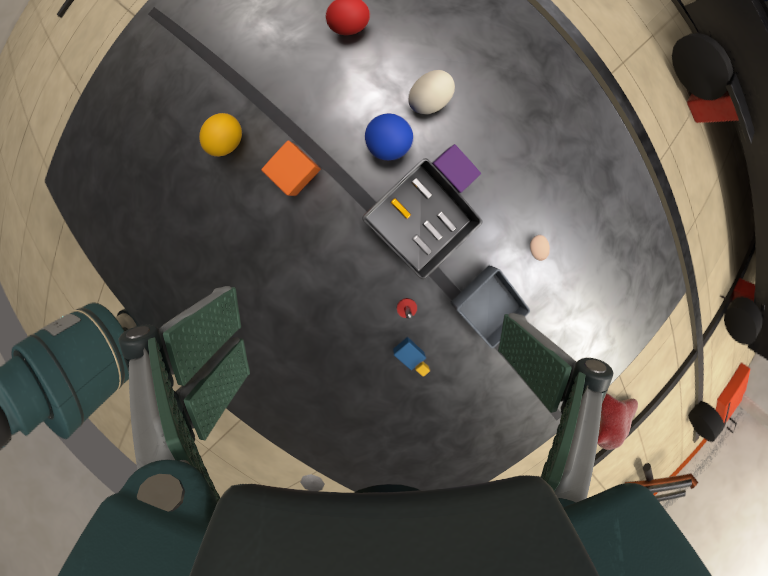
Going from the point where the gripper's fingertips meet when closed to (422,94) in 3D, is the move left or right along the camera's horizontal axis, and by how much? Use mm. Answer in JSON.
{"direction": "right", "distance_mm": 58}

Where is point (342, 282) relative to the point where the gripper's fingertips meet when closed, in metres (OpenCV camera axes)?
(-0.057, -0.037, 0.276)

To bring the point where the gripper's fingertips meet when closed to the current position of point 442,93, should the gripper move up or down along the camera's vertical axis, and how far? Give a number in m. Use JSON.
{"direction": "up", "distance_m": 0.288}

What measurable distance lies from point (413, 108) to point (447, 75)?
0.069 metres

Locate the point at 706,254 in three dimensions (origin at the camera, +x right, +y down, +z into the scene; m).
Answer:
(2.511, -0.261, 1.274)

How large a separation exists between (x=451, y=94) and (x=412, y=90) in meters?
0.055

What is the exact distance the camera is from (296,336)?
474mm

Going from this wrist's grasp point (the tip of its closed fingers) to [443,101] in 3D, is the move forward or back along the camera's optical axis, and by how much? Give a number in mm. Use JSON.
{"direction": "forward", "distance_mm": 167}

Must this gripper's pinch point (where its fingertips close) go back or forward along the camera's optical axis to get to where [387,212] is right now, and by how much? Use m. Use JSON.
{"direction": "forward", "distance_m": 0.239}

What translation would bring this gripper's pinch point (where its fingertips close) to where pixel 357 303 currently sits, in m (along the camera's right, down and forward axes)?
(-0.035, -0.004, 0.286)

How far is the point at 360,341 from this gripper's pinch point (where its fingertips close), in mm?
314

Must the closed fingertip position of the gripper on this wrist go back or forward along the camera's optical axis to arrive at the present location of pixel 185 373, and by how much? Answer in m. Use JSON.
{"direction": "back", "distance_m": 0.068}

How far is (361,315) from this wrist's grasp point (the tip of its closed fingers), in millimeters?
294

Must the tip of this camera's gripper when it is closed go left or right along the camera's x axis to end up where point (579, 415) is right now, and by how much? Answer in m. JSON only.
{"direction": "right", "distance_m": 0.075}

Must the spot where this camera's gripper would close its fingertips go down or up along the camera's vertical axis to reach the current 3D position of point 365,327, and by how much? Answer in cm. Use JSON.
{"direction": "down", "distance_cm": 3.5}

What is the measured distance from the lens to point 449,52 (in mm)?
345

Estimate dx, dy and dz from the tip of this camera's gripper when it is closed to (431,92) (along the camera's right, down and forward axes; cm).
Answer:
(6.9, -28.5, 15.0)

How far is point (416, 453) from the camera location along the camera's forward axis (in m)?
0.566

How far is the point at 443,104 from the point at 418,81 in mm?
48

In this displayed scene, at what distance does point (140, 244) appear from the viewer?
0.413 meters
